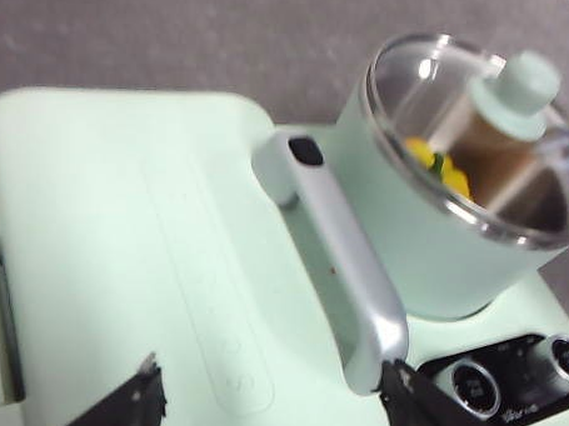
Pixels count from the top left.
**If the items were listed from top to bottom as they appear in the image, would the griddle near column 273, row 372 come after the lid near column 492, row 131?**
yes

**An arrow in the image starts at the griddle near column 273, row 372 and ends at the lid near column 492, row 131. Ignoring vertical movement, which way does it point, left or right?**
right

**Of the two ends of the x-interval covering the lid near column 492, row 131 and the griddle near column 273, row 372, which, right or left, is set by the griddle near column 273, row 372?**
left

